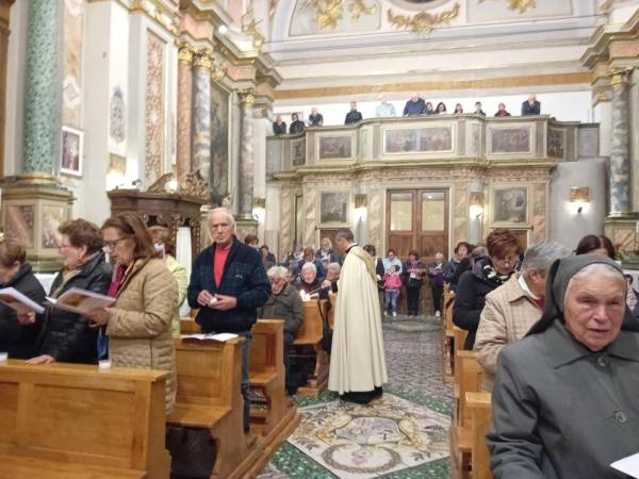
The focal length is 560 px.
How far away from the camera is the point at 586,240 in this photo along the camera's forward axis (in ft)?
14.8

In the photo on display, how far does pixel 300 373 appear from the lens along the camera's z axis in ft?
22.2

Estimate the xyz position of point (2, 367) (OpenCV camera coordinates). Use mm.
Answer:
(-1721, 697, 3031)

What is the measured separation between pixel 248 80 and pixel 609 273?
1551 centimetres

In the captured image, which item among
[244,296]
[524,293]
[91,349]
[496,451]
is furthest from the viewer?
[244,296]

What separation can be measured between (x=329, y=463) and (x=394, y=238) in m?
13.4

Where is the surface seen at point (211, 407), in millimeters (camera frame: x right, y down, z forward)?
(-761, 1181, 3930)

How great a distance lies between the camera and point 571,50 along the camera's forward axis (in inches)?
722

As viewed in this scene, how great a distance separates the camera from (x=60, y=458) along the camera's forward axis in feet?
9.61

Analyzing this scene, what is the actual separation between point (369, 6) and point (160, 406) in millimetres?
19866

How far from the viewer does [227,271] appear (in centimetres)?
426

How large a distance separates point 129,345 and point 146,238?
613 millimetres

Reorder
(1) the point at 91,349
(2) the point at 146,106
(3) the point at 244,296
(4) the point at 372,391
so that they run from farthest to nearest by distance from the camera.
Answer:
(2) the point at 146,106 → (4) the point at 372,391 → (3) the point at 244,296 → (1) the point at 91,349

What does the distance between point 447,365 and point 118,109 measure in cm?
677

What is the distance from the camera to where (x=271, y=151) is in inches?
752

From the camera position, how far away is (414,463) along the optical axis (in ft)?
14.6

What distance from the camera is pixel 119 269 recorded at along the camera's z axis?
3400mm

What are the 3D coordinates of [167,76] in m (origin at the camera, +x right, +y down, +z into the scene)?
(-3.03, -3.26, 11.12)

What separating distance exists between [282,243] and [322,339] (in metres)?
12.1

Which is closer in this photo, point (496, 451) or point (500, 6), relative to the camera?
point (496, 451)

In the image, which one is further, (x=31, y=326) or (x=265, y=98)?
(x=265, y=98)

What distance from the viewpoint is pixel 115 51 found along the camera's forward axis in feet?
30.7
